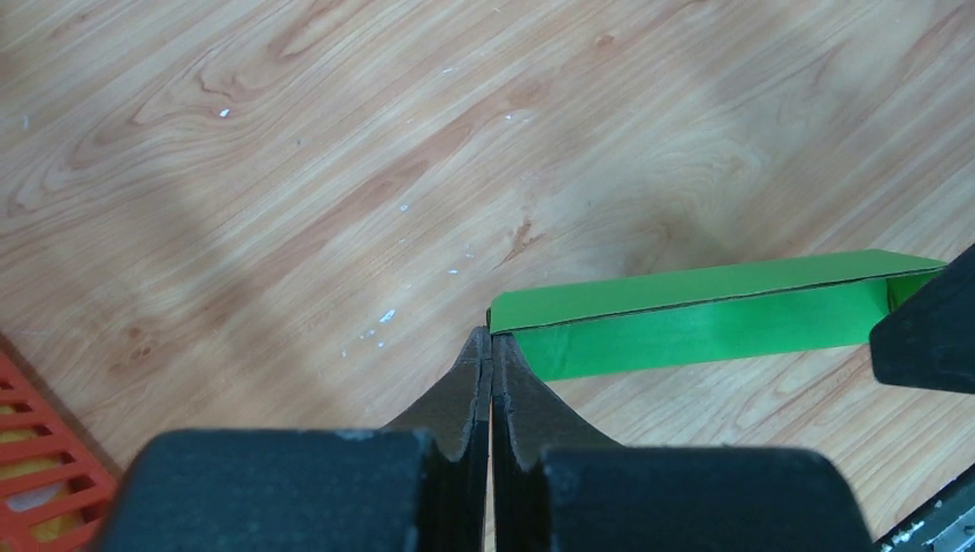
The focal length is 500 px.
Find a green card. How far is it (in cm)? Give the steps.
Position in the image: (804, 304)
Edges: (714, 267), (725, 359)
Apparent size = sqrt((725 - 714)^2 + (359 - 267)^2) = 93 px
True size ≈ 2.8 cm
Distance from the camera = focal length * true size / apparent size = 500 * 2.8 / 93 = 15.1 cm
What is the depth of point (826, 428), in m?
0.224
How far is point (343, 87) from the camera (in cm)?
25.4
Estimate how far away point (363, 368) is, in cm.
23.5
